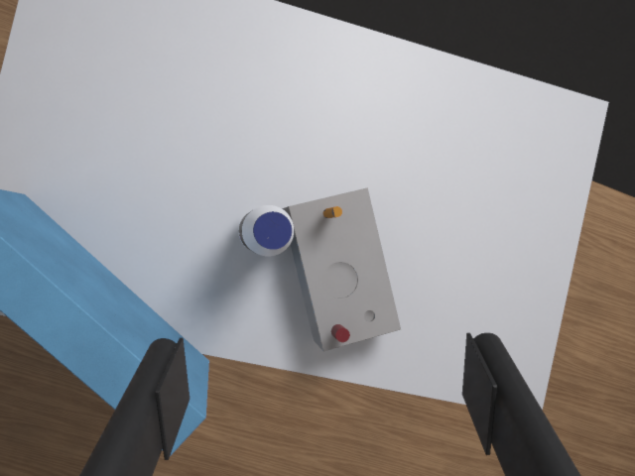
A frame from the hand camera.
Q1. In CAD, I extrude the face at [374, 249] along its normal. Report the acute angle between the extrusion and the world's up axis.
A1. Approx. 0°.

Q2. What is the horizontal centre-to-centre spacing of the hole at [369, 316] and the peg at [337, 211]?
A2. Approx. 10.6 cm.

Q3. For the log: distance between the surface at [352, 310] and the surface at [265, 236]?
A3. Approx. 14.2 cm.

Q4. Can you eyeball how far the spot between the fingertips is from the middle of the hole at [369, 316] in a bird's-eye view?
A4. Approx. 13.3 cm.

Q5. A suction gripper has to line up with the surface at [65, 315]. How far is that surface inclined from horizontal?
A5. Approx. 0°.

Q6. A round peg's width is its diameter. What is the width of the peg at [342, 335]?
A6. Approx. 1.3 cm.

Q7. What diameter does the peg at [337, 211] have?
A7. Approx. 1.0 cm.

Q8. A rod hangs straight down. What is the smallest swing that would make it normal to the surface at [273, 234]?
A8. Approx. 0°.

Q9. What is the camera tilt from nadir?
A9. Approx. 10°.

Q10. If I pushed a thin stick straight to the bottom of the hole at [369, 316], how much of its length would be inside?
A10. Approx. 0.4 cm.

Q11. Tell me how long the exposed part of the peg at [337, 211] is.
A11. Approx. 4.2 cm.

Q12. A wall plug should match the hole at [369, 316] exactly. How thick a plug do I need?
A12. Approx. 1.1 cm.

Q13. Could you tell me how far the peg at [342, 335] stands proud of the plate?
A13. Approx. 2.2 cm.

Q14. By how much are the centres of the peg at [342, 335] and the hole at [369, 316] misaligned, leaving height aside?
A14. Approx. 3.4 cm.

